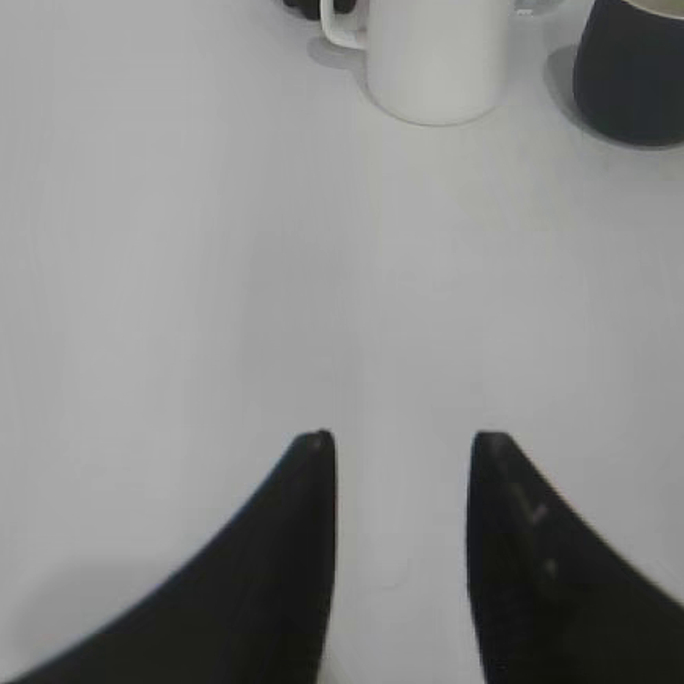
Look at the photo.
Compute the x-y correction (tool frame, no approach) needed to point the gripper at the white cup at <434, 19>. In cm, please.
2 cm right, 6 cm up.
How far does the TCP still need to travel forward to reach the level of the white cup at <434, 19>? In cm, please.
35 cm.
